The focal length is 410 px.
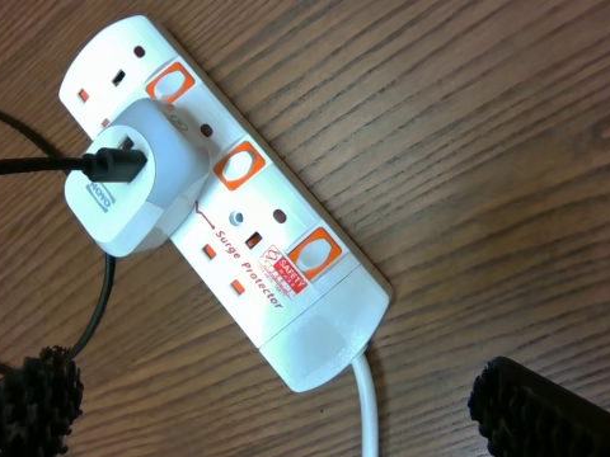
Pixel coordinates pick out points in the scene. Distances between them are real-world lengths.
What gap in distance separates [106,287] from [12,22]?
0.179m

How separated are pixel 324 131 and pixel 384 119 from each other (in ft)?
0.095

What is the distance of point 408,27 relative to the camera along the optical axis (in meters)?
0.189

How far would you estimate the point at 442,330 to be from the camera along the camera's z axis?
0.199m

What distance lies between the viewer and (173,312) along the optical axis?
23.9 centimetres

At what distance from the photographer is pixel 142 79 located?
0.200 meters

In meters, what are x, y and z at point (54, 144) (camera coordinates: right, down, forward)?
(-0.158, -0.053, 0.250)

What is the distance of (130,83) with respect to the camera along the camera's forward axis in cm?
20.2

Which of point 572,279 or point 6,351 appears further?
point 6,351

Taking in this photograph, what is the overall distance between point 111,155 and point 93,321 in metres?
0.145

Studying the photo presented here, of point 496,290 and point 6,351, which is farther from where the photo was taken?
point 6,351

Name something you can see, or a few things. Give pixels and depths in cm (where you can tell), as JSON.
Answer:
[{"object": "white adapter", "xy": [131, 184], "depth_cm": 16.8}, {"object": "white cord", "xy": [367, 413]}]

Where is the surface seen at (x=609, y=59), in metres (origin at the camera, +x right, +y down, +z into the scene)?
(0.122, -0.068, 0.170)

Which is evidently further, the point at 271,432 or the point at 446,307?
the point at 271,432

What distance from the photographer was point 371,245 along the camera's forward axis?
203mm

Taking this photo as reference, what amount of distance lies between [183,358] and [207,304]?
0.039 meters

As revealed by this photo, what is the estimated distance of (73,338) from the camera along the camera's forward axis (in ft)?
0.862

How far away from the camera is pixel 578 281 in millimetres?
181
